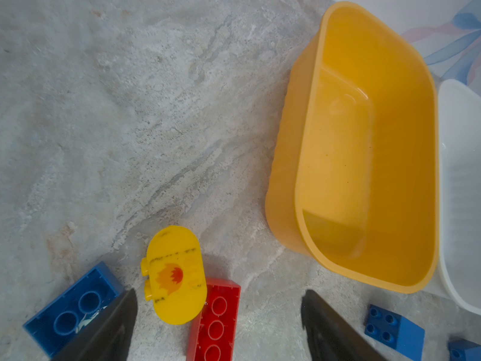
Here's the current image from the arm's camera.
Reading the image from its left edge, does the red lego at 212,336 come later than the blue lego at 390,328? no
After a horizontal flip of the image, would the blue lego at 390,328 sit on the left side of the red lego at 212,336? yes
